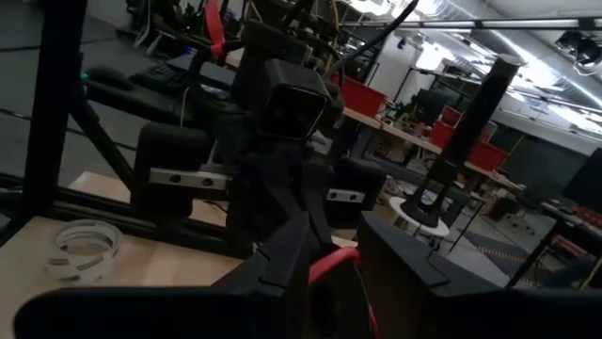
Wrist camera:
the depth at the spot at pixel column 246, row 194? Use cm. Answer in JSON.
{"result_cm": 19.9}

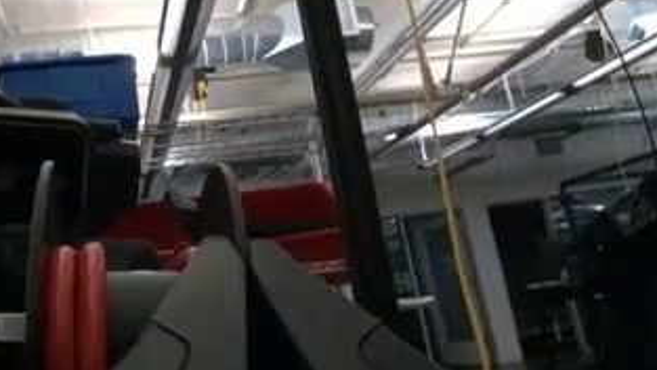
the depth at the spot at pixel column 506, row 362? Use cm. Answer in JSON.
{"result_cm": 564.7}

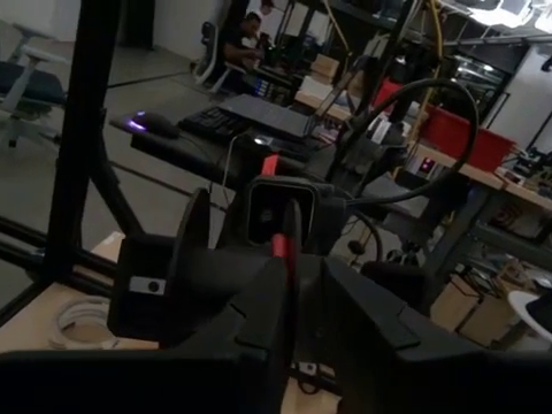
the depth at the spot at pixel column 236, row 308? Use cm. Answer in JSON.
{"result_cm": 7.1}

